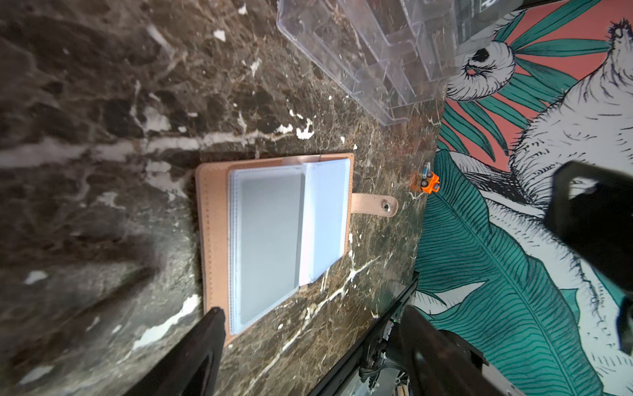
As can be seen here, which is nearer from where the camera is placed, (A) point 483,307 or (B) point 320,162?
(B) point 320,162

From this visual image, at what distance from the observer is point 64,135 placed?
0.243ft

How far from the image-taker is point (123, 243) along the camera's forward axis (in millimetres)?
92

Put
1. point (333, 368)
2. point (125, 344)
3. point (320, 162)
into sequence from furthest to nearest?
1. point (333, 368)
2. point (320, 162)
3. point (125, 344)

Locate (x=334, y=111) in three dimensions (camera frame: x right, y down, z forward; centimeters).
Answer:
(2.0, -6.7, 19.7)

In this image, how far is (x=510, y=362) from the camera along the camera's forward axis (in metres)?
0.554

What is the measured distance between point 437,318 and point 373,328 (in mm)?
393

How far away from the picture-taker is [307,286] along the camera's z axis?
20.8cm

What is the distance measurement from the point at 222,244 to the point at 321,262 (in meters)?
0.105

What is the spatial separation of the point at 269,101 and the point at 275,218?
0.070 meters

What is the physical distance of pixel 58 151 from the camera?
0.074 m

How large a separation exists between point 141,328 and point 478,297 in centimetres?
75.6

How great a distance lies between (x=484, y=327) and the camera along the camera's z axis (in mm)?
587

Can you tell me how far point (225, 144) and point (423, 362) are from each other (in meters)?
0.125

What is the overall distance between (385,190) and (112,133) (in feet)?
1.041

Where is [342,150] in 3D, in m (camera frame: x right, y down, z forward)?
(0.030, -0.038, 0.217)

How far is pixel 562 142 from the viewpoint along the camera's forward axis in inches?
20.53

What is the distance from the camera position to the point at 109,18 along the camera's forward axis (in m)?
0.078

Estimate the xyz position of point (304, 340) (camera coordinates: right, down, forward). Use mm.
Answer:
(-7, 136, 217)

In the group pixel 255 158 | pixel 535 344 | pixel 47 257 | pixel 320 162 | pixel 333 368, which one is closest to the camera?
pixel 47 257

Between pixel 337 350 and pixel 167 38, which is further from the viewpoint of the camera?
pixel 337 350

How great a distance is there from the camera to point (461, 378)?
0.194ft

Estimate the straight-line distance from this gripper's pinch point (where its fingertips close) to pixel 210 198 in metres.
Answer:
0.071

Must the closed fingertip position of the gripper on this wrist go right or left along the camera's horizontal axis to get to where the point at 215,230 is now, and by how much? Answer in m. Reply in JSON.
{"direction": "left", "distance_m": 0.050}

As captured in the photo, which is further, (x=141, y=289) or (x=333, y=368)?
(x=333, y=368)

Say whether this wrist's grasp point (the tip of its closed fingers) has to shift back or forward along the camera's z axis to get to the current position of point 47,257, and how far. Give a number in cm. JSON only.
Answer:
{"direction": "back", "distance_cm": 2.0}

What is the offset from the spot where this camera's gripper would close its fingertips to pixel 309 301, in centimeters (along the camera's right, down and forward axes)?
(-0.2, 4.8, 11.9)
